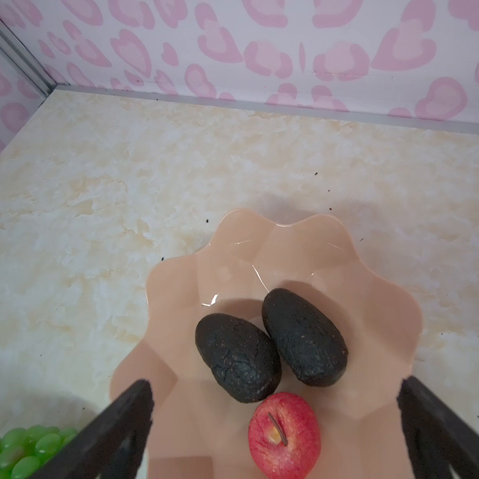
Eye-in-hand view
Question: For someone facing the lens head-on, which arm, left or right, would have to reach across their body to touch the thin metal strip at column 350, row 116?
1: right
2: left
Answer: 1

Question: If the gripper slid straight sideways into the thin metal strip at column 350, row 116, which side of the thin metal strip at column 350, row 116, as the camera sees it, would not take the hit, left or right?
1: left
2: right
Answer: 2

